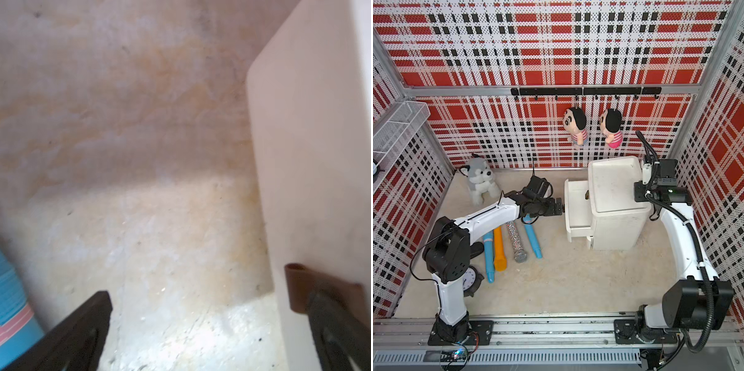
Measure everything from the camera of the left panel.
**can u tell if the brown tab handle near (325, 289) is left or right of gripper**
Right!

